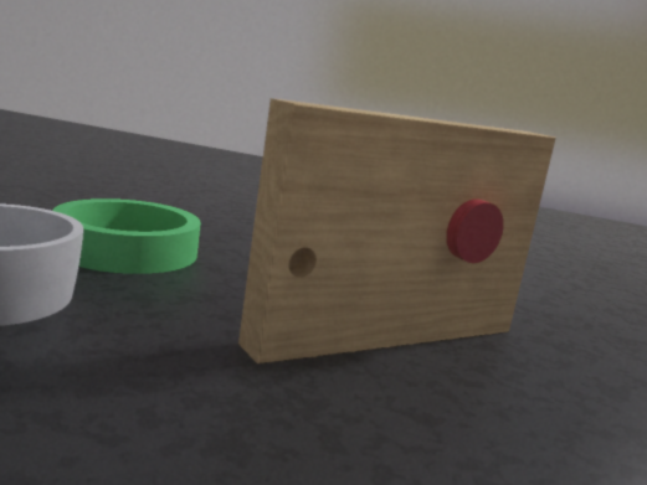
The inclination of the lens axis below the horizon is 15 deg.
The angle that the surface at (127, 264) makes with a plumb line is 0 deg.
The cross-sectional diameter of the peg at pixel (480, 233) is 3.3cm.
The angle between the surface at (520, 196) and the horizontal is 90 deg.
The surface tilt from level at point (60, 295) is 81 deg.
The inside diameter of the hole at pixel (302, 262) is 1.4cm.
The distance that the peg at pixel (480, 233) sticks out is 0.8cm.
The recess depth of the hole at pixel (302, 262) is 1.3cm.
